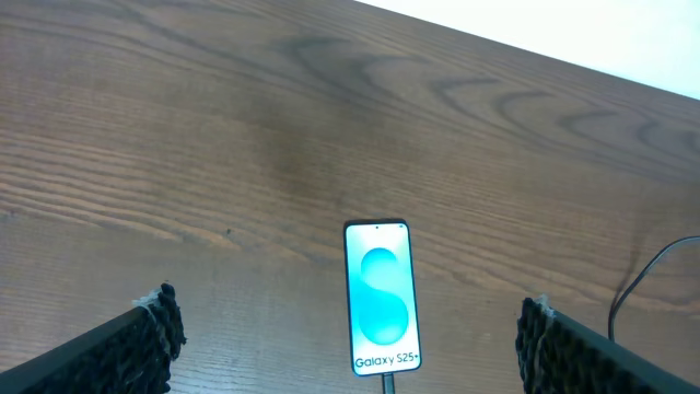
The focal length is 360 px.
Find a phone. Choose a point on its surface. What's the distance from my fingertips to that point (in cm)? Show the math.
Where the fingertips would meet: pixel (349, 323), depth ≈ 9.5 cm
Phone: pixel (383, 313), depth ≈ 38.0 cm
Forward = object depth − fingertip depth = 38.0 − 9.5 = 28.5 cm
Right of the fingertips ≈ 3.3 cm
Down from the fingertips ≈ 9.1 cm
Distance = √(forward² + right² + down²) = √(28.5² + 3.3² + 9.1²) = 30.1 cm
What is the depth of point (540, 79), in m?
0.517
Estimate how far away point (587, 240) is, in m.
0.467
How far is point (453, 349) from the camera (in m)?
0.394
